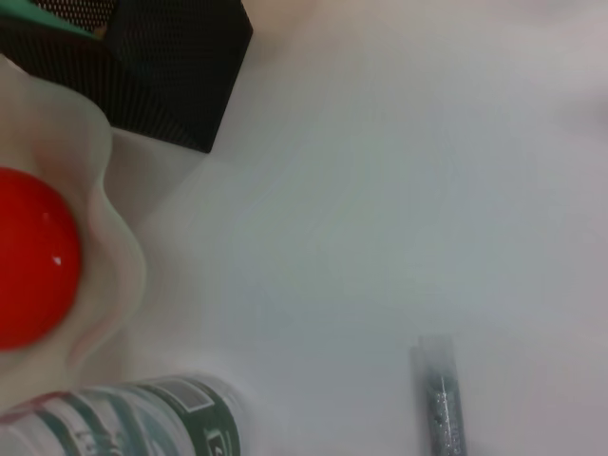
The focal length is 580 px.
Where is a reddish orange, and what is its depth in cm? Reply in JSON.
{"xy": [28, 257], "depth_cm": 25.1}
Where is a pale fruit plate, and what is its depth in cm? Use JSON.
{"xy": [116, 261], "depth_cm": 25.1}
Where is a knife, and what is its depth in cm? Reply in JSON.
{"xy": [439, 407], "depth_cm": 25.2}
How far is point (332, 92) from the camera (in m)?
0.297
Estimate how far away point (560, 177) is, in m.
0.269
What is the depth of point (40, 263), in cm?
25.5
